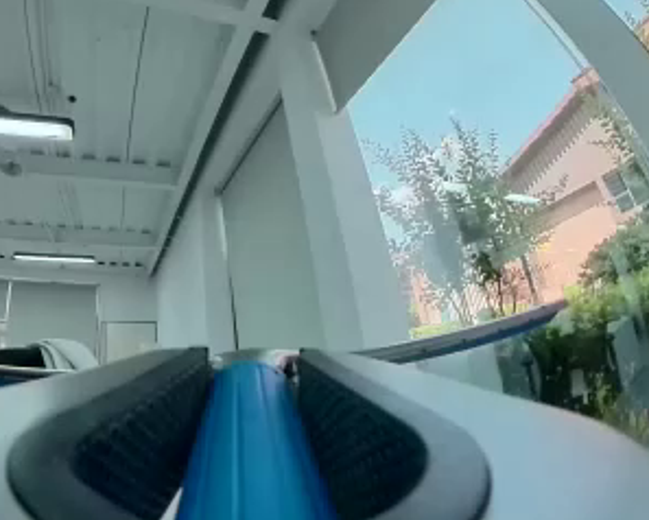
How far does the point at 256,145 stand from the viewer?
2.242 m

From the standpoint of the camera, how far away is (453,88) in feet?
3.365

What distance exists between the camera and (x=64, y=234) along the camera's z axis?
10.218 feet

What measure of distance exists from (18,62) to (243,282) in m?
2.244

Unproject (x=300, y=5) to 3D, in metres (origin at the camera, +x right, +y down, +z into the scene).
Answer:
(-0.067, -1.185, 1.265)

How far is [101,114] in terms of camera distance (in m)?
1.964

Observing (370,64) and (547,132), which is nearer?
(547,132)

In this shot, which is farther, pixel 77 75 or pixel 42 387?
pixel 77 75

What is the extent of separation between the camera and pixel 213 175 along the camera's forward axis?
263.7 cm

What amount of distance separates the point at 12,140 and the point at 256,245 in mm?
2388

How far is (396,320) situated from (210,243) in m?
2.040

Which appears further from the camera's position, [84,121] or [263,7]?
[84,121]

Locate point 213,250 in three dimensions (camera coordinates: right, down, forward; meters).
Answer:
(-0.938, -0.066, 2.703)

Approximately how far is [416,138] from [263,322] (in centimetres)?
151.4

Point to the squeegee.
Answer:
(245,481)

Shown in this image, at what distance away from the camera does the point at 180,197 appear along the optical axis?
9.734 ft

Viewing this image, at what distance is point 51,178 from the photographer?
7.373 feet

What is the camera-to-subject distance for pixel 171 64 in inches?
67.28
